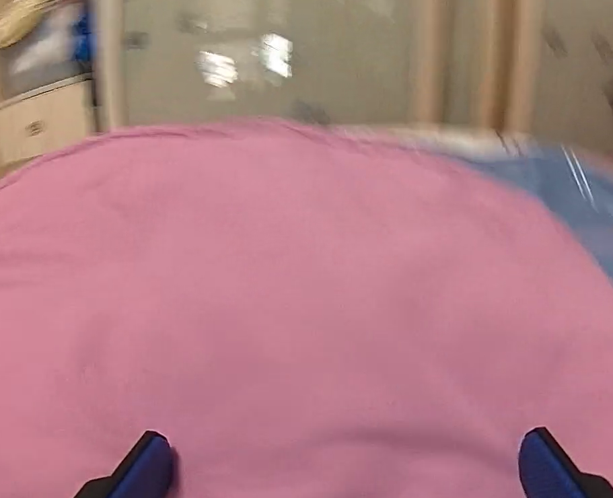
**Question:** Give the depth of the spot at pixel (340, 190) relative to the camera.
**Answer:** It's roughly 19.7 cm from the lens.

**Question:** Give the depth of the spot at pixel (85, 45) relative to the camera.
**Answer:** It's roughly 92.9 cm from the lens.

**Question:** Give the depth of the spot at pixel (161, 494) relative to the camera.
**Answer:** It's roughly 9.0 cm from the lens.

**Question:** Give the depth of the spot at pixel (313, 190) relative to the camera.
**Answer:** It's roughly 19.7 cm from the lens.

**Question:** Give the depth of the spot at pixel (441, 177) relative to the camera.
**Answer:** It's roughly 21.1 cm from the lens.

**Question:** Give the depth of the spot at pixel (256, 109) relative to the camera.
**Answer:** It's roughly 96.0 cm from the lens.

